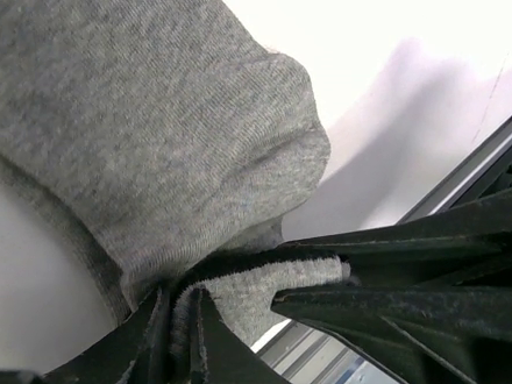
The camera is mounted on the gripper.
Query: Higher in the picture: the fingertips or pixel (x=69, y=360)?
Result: In the picture, the fingertips appear higher than pixel (x=69, y=360).
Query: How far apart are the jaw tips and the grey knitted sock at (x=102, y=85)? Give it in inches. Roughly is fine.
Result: About 3 in straight-line.
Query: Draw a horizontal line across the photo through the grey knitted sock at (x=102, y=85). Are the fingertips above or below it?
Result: The fingertips appear below the grey knitted sock at (x=102, y=85) in the photo.
